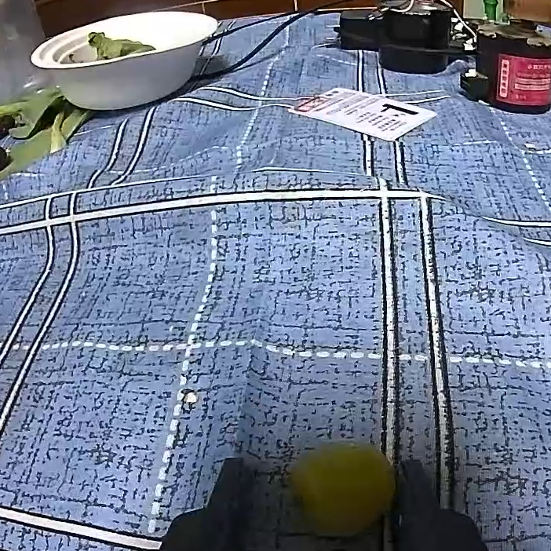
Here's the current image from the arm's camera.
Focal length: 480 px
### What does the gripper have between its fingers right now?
A rounded yellow-green object is between the gripper's dark fingers.

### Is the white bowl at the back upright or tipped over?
Upright

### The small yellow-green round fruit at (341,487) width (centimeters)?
Something like 2.4 cm.

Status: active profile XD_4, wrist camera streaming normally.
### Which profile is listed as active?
XD_4

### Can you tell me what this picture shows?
A gripper with a yellow-green object between its fingers is over a blue plaid cloth, with a white bowl holding something leafy, a printed card, black devices and cables farther back.

